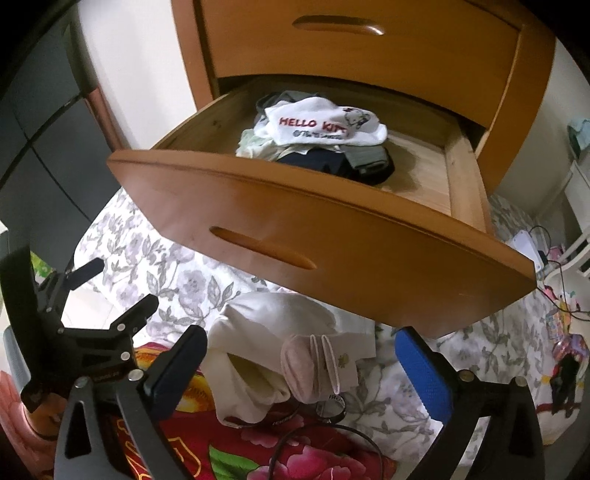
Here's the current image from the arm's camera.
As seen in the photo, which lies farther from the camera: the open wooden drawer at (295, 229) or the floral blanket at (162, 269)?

The floral blanket lies farther out.

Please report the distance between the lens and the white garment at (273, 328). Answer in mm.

Looks like 249 mm.

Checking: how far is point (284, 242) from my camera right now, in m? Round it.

That's 0.16 m.

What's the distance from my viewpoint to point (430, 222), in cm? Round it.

Looks like 10 cm.

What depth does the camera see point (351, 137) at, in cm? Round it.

Roughly 22 cm.

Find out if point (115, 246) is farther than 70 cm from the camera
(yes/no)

no

